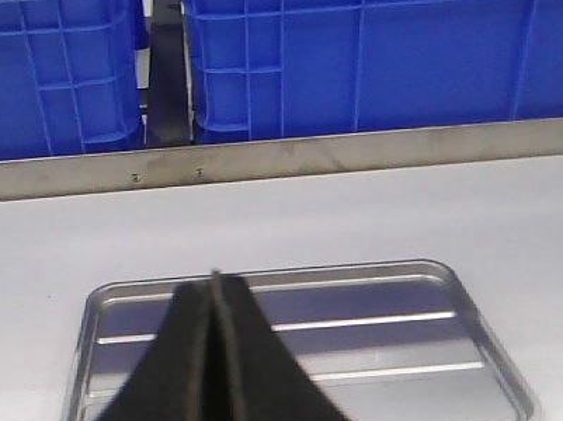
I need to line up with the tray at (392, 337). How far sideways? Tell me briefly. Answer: Roughly 10.8 centimeters to the right.
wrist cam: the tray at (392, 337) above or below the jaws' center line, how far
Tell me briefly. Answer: About 17.9 centimeters down.
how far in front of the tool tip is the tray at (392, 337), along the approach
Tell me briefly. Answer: Close to 24.5 centimeters.
